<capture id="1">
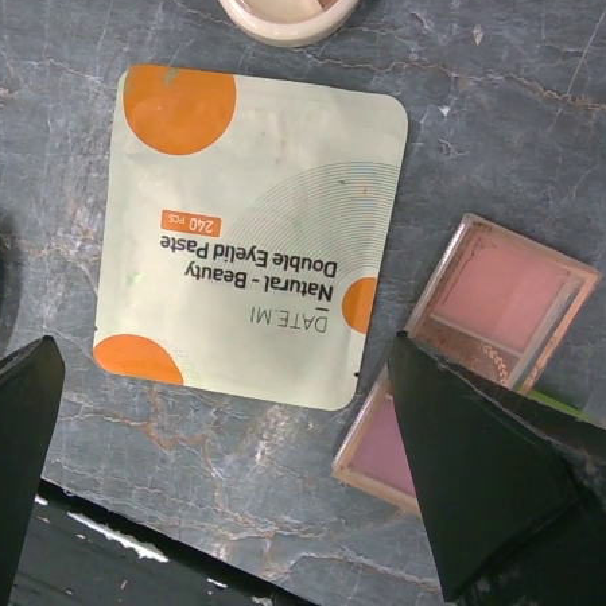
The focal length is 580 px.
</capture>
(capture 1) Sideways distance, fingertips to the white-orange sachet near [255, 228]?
Right 0.010m.
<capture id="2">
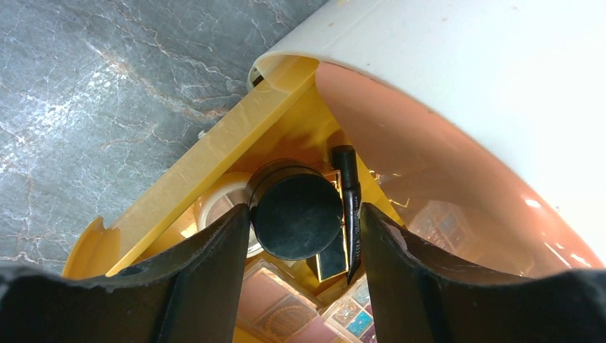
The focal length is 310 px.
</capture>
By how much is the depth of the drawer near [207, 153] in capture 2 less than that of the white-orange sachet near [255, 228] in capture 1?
0.069m.
